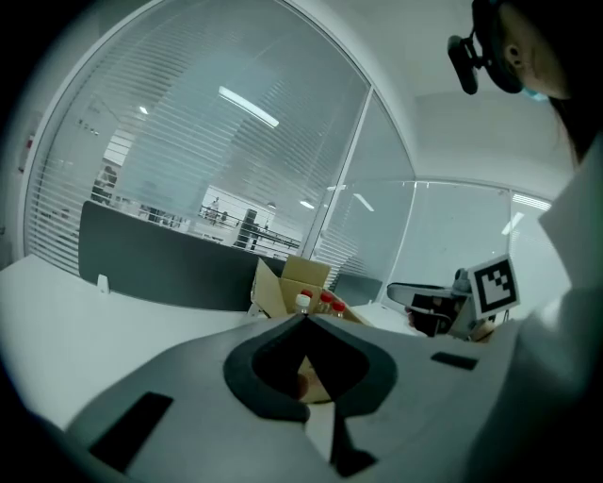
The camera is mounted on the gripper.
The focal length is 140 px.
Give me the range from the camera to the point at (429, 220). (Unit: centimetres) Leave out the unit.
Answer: 129
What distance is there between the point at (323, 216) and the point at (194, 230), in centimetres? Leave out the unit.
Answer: 55
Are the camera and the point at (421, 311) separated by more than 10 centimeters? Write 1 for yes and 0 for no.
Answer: 1
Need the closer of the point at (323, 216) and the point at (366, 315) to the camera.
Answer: point at (323, 216)
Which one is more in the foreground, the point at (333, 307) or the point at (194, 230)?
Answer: point at (333, 307)
